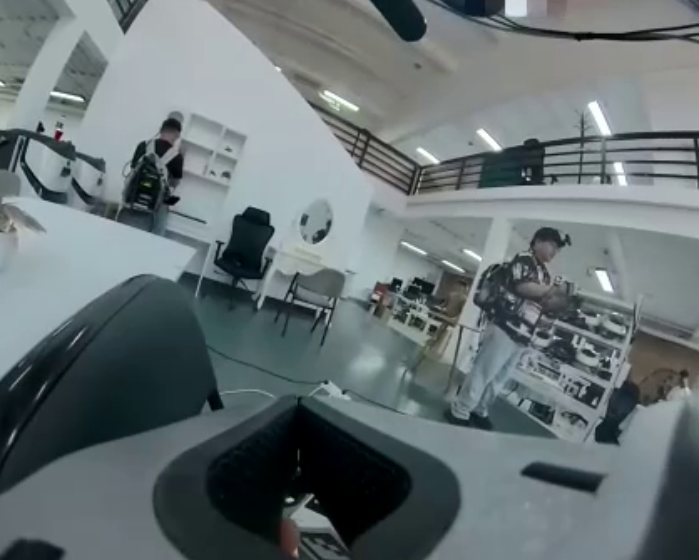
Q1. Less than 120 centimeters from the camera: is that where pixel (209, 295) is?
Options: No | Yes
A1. No

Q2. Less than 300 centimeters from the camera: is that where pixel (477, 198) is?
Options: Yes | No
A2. No

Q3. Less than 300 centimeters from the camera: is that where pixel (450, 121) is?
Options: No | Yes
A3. No

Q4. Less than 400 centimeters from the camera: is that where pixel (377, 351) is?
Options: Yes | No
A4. Yes

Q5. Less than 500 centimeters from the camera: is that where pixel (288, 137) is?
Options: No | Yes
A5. Yes

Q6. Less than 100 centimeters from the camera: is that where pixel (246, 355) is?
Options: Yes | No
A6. No

